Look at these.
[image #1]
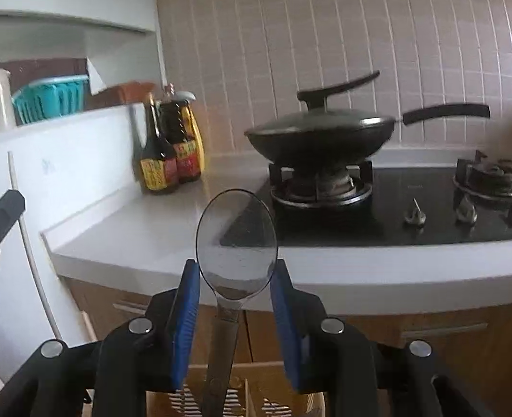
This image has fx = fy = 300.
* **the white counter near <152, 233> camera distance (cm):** 53.6
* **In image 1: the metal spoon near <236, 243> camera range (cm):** 13.4
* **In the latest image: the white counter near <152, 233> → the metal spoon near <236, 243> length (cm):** 44.5
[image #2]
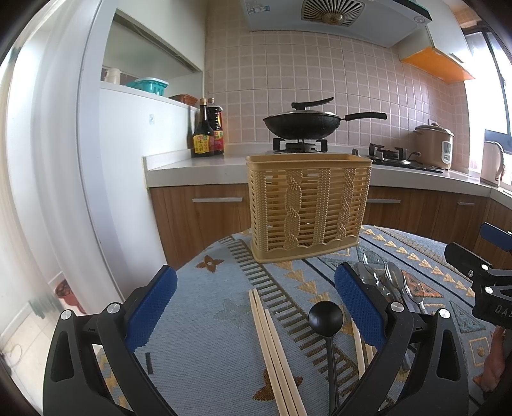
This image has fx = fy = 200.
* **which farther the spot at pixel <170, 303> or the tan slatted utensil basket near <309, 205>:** tan slatted utensil basket near <309, 205>
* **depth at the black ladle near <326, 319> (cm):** 16.3
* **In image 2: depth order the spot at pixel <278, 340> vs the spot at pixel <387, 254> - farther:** spot at pixel <387, 254>
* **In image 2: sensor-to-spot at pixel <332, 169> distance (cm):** 24.1
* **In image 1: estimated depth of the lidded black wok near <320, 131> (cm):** 46.0
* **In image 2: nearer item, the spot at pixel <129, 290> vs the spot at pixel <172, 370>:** spot at pixel <172, 370>
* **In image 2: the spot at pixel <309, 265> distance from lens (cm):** 27.0
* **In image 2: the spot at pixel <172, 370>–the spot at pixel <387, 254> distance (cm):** 33.6
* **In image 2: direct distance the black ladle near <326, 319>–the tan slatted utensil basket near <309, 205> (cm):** 14.6
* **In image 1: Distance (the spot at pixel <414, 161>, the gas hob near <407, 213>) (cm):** 43.2
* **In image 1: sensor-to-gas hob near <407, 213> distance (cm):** 43.6
